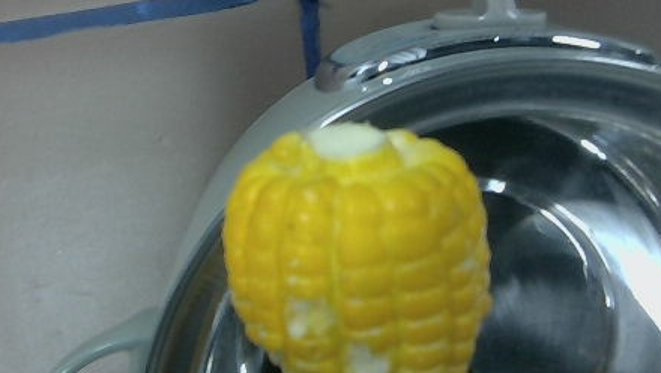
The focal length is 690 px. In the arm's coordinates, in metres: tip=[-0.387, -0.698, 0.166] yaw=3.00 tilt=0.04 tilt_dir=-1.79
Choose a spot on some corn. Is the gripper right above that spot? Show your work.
Corn: at (353, 230)
Where the gripper would land: (325, 199)
Offset right in the picture ~ -0.004 m
Offset up in the picture ~ 0.040 m (as if seen from straight overhead; perspective puts the point's pixel below the landing spot)
Picture right, in the arm's axes = (cos(yaw), sin(yaw)) = (cos(3.00), sin(3.00)) = (-0.990, 0.141)
Picture up, in the arm's axes = (-sin(yaw), cos(yaw)) = (-0.141, -0.990)
Move = offset right * picture right + offset up * picture up = -0.004 * (-0.990, 0.141) + 0.040 * (-0.141, -0.990) = (-0.002, -0.040) m
New position = tip + move = (-0.387, -0.698) + (-0.002, -0.040) = (-0.389, -0.738) m
Length of the move = sqrt((-0.002)**2 + (-0.040)**2) = 0.040 m
Lined up (within 0.02 m)? 0.040 >= 0.02, so no
